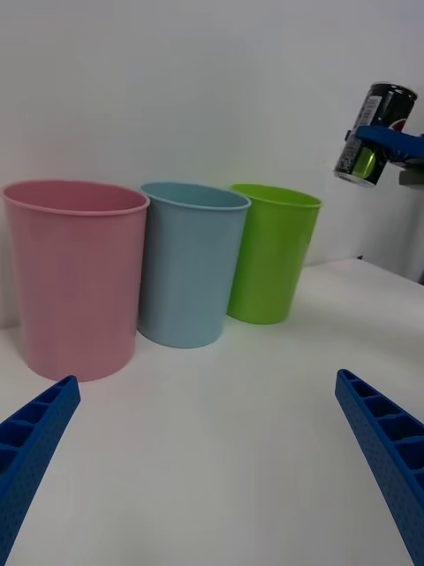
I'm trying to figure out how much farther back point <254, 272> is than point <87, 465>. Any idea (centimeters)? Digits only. 24.5
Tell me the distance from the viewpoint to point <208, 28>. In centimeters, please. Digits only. 51.9
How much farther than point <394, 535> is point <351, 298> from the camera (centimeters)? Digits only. 45.9
